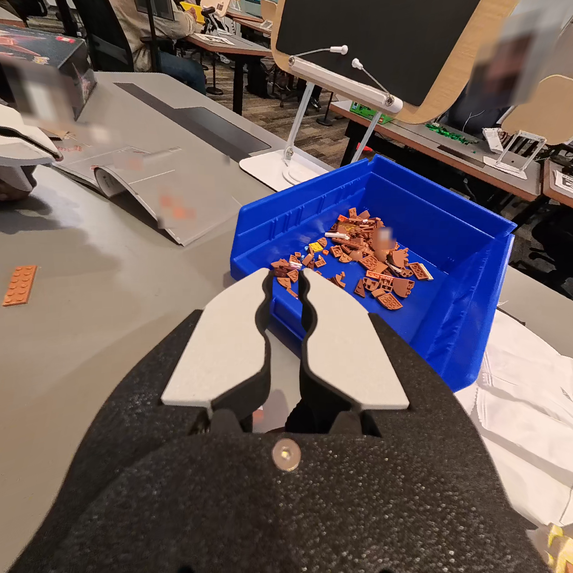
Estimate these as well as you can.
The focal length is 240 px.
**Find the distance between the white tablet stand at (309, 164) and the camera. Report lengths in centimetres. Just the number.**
53.6

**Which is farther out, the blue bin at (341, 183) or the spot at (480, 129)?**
spot at (480, 129)

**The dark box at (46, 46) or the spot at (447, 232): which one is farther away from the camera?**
dark box at (46, 46)

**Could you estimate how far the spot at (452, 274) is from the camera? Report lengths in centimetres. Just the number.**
35.7

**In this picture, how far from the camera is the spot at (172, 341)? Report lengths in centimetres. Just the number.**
8.1

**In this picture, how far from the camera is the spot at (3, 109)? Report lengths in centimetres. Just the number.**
22.1

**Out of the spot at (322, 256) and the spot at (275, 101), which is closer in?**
spot at (322, 256)

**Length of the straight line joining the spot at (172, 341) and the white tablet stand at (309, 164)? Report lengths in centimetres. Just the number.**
54.8

